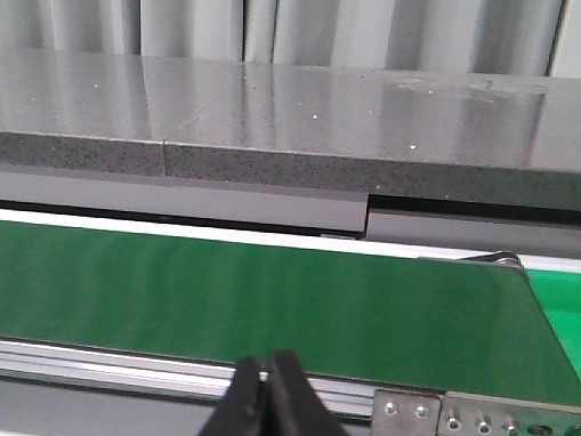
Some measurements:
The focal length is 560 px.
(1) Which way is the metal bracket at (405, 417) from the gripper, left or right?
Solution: That's right.
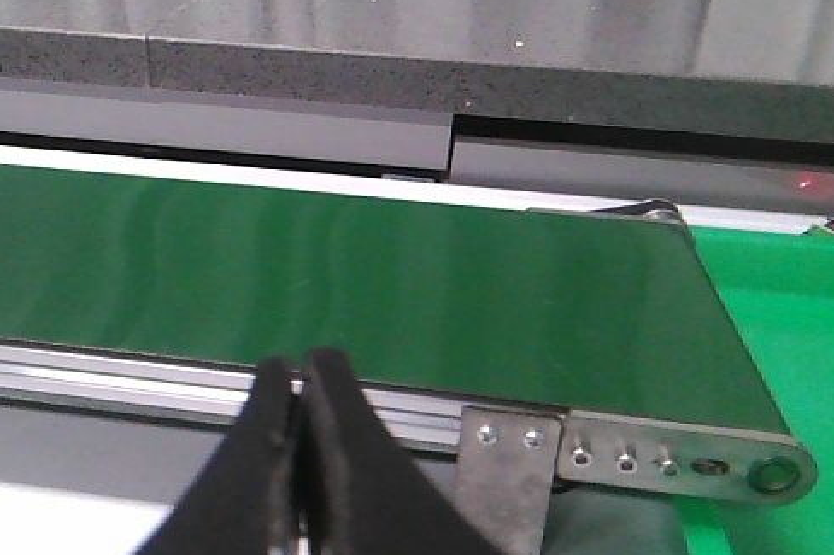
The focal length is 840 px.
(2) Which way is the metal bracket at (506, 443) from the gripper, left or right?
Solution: That's right.
